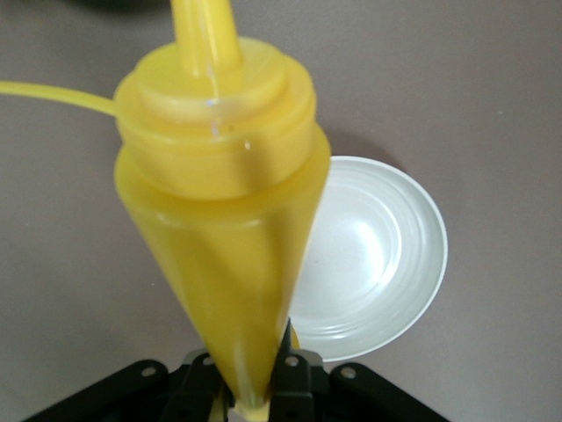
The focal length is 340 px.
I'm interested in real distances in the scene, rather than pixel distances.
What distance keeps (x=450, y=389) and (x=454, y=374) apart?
0.023 m

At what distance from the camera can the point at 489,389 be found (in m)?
0.396

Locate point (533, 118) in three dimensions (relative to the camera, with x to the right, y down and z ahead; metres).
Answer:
(0.207, -0.078, 0.278)

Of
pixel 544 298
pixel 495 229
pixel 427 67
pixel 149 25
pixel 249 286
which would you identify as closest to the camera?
pixel 249 286

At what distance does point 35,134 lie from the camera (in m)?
0.252

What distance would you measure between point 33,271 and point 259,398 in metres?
0.271

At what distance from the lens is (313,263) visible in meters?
0.306

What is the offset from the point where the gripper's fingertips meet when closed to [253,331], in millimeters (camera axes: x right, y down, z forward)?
(1, -19, -48)

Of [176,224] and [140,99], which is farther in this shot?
[140,99]

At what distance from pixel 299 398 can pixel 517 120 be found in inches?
11.59

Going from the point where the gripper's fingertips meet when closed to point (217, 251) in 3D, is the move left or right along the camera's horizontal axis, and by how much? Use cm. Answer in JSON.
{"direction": "left", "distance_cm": 2.1}

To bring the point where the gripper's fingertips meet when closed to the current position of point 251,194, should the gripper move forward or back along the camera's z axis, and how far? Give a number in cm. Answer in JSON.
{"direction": "forward", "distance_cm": 5.5}

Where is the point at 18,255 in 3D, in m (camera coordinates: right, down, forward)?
(-0.225, 0.037, 0.287)

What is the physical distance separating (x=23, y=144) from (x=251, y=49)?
185 mm

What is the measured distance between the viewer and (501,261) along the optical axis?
330 millimetres

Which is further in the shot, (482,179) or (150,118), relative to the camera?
(482,179)

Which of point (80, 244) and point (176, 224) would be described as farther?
point (80, 244)

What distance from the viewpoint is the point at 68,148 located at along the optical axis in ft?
0.845

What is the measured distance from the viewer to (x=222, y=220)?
18.4cm

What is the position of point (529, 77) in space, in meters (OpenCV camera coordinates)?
(0.195, -0.106, 0.266)

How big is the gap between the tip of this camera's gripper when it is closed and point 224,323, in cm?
5.4

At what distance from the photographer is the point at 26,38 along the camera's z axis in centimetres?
22.8

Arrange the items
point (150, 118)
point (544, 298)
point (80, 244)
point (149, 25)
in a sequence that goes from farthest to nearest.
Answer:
point (544, 298) → point (80, 244) → point (149, 25) → point (150, 118)

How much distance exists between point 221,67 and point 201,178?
0.257 ft

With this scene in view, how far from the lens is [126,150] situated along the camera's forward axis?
222mm

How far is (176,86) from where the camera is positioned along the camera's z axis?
0.663 ft

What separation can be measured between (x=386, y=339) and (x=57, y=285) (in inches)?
12.00
